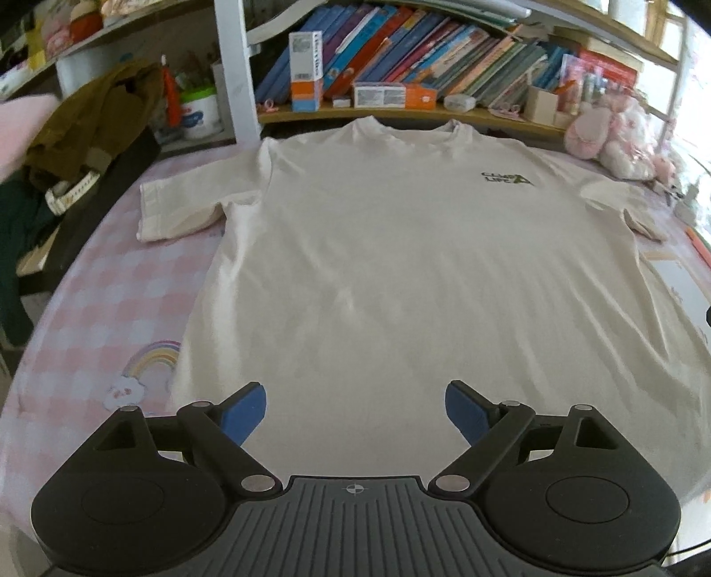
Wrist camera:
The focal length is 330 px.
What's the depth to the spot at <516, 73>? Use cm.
47.7 centimeters
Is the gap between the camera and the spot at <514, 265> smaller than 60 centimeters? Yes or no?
Yes
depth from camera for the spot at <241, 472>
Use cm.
6.0 centimeters
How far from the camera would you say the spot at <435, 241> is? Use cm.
29.8 centimeters
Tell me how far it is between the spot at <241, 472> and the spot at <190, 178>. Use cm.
46.0 centimeters
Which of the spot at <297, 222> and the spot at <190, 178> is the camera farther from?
The spot at <190, 178>
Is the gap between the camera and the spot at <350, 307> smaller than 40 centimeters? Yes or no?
Yes
